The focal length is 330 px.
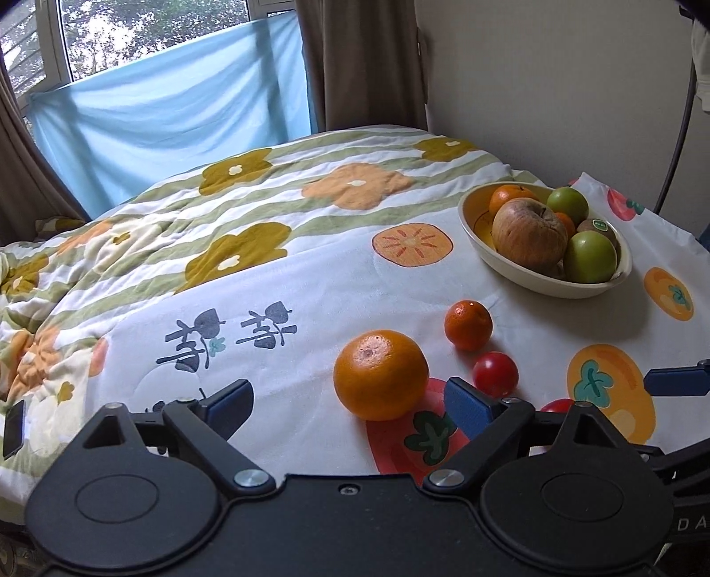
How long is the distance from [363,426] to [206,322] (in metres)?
0.175

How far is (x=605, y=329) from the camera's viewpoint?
230 millimetres

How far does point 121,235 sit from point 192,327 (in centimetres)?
79.3

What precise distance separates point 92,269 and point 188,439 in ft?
3.135

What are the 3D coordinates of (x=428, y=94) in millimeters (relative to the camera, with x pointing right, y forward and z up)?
(361, 1242, 972)

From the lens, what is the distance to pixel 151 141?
1140 millimetres

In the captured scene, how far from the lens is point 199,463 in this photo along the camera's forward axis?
0.230ft

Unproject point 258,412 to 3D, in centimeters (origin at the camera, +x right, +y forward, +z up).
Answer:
(-6.4, 21.9, -7.2)

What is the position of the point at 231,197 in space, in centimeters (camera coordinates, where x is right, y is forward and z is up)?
(-34.2, 88.5, 32.4)

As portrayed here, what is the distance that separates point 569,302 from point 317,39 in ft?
4.658

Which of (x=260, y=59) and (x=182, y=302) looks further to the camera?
(x=260, y=59)

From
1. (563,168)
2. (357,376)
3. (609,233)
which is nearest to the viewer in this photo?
(357,376)

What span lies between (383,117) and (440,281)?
136.8 cm

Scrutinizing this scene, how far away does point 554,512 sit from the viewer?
45 mm

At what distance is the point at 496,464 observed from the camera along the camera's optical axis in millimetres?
71

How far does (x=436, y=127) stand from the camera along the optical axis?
4.329 feet

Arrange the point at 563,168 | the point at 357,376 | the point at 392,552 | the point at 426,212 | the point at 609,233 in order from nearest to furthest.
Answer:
1. the point at 392,552
2. the point at 357,376
3. the point at 609,233
4. the point at 426,212
5. the point at 563,168

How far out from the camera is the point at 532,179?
741mm

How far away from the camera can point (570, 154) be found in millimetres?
771

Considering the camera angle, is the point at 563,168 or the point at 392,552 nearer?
the point at 392,552

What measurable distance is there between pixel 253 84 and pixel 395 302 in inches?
55.99

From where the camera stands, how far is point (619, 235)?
26.9 centimetres

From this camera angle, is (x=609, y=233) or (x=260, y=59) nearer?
(x=609, y=233)
